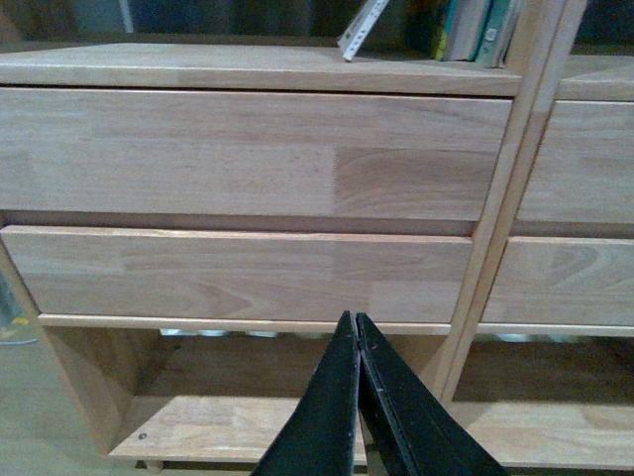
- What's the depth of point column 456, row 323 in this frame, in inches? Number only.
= 20.6
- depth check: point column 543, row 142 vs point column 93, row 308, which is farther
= point column 93, row 308
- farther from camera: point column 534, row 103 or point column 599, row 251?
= point column 599, row 251
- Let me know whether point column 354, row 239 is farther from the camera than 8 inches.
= Yep.
